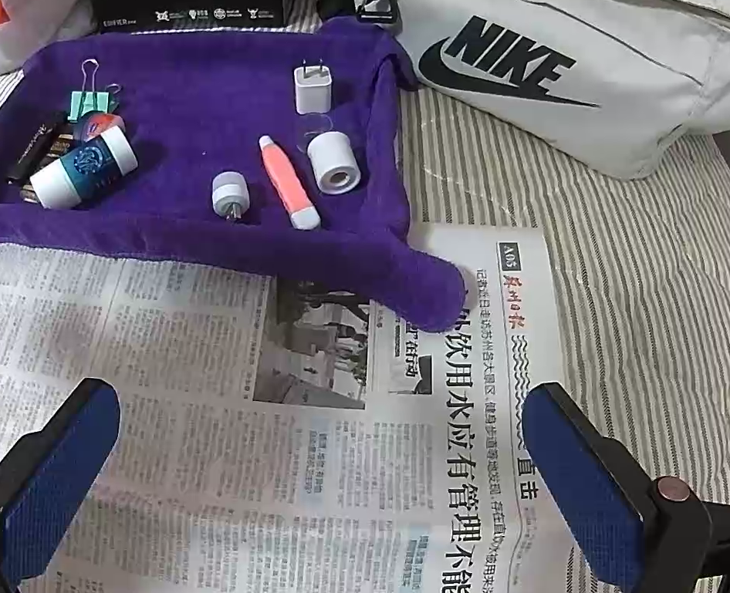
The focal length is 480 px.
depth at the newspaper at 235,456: 23 cm.
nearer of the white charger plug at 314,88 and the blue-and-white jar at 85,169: The blue-and-white jar.
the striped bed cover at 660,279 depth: 30 cm.
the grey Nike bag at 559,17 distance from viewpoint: 27 cm.
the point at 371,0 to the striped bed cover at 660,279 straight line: 30 cm.
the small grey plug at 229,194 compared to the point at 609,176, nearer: The small grey plug at 229,194.
